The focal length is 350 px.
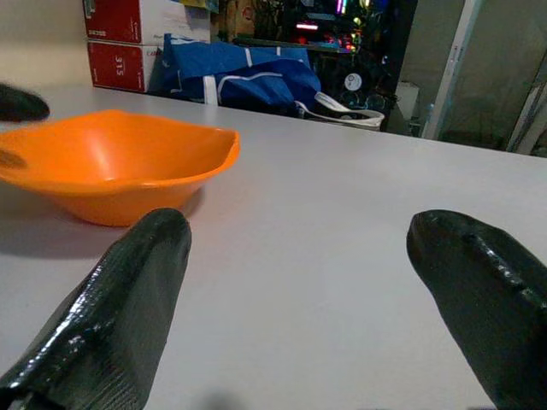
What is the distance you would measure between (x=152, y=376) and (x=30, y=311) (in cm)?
16.2

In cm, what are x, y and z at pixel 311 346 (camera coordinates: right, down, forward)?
(2.0, 7.9, 18.9)

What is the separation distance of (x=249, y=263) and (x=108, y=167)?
18.5 cm

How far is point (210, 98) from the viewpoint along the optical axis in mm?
753

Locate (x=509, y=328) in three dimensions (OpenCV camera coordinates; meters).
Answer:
(0.044, 0.024, 0.065)

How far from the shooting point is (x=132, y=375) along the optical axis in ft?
0.207

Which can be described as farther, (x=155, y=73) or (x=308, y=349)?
(x=155, y=73)

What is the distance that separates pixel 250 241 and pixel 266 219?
0.041m

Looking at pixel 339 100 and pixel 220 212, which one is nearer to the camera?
pixel 220 212

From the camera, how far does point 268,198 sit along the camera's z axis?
1.157 feet

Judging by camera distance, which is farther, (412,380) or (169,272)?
(412,380)

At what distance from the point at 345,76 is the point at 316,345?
91.3cm

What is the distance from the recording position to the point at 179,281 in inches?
3.64

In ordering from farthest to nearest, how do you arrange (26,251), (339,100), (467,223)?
(339,100) → (26,251) → (467,223)

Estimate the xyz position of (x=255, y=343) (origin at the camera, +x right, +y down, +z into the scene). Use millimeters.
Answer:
(-11, 76, 187)

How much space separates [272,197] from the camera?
14.01 inches

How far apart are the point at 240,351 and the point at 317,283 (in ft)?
0.255

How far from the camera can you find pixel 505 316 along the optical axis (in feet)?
0.215

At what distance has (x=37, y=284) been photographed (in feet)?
0.690

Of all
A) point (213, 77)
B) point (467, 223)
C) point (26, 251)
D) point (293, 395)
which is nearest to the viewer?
point (467, 223)

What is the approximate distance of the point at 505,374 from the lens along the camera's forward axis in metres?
0.068

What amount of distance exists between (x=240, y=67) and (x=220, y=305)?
0.647m

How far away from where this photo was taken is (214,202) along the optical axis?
33.2 centimetres
